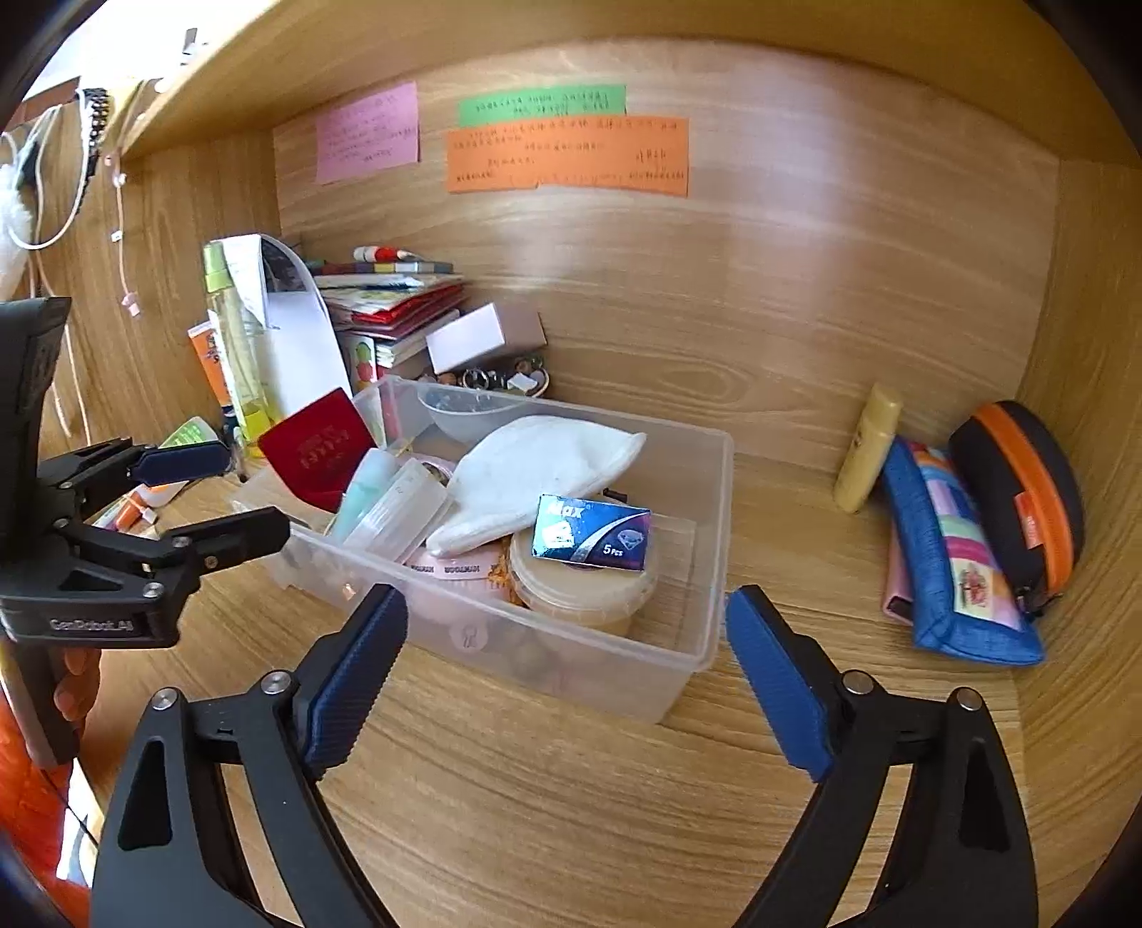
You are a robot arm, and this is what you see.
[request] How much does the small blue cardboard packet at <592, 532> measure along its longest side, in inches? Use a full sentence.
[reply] The estimate for the length of the small blue cardboard packet at <592, 532> is 1.9 in.
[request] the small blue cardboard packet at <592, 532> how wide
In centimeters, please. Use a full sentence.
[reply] The real-world width of the small blue cardboard packet at <592, 532> is close to 2.8 cm.
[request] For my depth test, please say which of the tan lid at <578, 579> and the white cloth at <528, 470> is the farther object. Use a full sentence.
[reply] As for the tan lid at <578, 579> and the white cloth at <528, 470>, the farther away is the white cloth.
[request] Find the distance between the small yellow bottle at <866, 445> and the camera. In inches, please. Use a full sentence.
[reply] From the lens, the small yellow bottle at <866, 445> is about 10.5 in away.
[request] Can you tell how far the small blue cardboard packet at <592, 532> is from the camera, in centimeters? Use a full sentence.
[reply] Looking through the camera, the small blue cardboard packet at <592, 532> is about 18.2 cm away.
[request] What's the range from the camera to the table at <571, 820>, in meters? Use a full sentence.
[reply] The range from the camera to the table at <571, 820> is 0.147 m.
